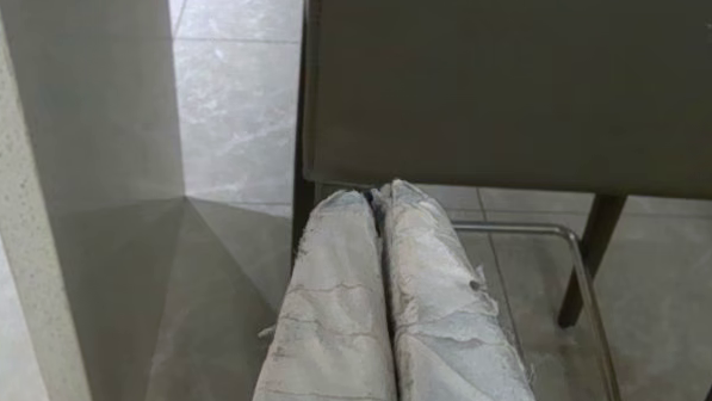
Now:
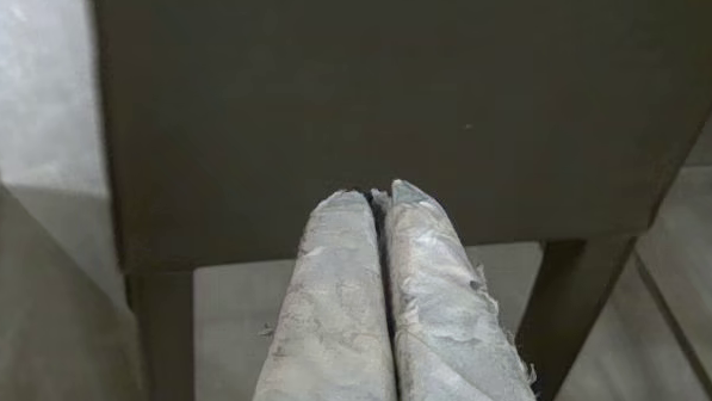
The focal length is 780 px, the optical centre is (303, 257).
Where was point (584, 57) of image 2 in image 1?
out of view
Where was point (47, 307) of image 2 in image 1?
[212, 310]
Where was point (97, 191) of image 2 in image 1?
[274, 211]
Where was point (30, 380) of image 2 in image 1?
[186, 374]
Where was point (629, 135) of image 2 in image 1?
out of view
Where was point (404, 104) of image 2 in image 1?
out of view
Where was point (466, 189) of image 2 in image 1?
[697, 111]
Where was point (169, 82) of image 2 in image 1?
out of view
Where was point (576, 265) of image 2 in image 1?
out of view
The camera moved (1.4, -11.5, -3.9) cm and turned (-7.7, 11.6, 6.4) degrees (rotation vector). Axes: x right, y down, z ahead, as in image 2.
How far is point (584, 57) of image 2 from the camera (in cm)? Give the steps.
Same point in image 1: out of view, so can't triangulate
Depth: about 41.8 cm
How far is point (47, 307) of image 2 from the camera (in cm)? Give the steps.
Same point in image 1: (212, 310)
Lens distortion: small
With the camera's turn undone = (212, 310) rotated by (7.7, -11.6, -6.4) degrees = (47, 224)
Shift in y = 224 - 307 = -83 px
Pixels from centre = 224 - 257 = -33 px
Depth = (focal length * move down - pixels from centre * move ahead) / shift = (780 * (-11.5) - (-33) * (-3.9)) / (-83) = (-8970 - 128.7) / (-83) = -9098.7 / (-83) = 109.6 cm
